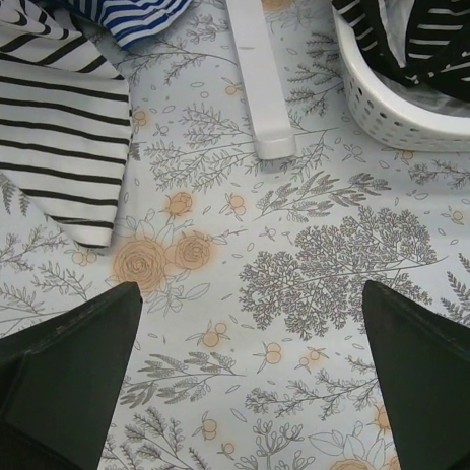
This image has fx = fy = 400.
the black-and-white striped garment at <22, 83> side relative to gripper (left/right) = left
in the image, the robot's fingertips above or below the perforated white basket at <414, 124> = below
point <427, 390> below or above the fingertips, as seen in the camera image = below
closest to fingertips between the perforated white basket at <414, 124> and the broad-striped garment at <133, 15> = the perforated white basket
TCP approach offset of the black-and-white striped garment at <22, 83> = 0.226 m
